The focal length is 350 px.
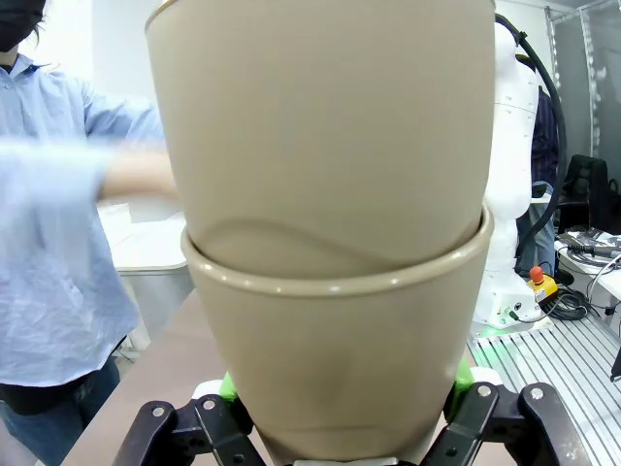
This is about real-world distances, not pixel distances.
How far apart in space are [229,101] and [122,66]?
2323 mm

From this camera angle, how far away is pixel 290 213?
60 millimetres

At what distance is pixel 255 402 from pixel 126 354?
2437mm

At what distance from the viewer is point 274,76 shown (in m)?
0.05

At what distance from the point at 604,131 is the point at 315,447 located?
11.294ft

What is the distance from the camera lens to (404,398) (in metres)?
0.08

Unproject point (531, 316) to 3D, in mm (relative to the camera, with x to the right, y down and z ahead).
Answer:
(580, 200, 792)

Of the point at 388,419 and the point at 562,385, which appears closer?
the point at 388,419

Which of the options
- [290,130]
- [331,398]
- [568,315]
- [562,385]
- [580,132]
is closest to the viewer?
[290,130]

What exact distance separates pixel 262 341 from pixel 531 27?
3.94 metres

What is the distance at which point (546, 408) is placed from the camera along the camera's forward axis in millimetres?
72

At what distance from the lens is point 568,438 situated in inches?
2.39

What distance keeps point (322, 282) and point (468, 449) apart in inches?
2.22

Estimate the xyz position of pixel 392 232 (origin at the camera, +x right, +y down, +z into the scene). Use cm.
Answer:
(1.4, -0.1, 6.1)

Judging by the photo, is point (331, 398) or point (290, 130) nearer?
point (290, 130)

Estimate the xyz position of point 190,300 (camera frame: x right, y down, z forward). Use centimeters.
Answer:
(-29.2, 14.6, 81.0)

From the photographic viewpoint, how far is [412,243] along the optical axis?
2.48 inches

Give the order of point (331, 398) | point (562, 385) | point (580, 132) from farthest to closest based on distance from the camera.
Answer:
point (580, 132) > point (562, 385) > point (331, 398)

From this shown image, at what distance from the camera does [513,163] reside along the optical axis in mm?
691

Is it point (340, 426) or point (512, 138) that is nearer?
point (340, 426)

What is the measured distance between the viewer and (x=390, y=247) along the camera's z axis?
6.2 centimetres

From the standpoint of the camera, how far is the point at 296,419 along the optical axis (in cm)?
8.5

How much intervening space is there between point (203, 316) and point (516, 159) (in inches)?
30.96
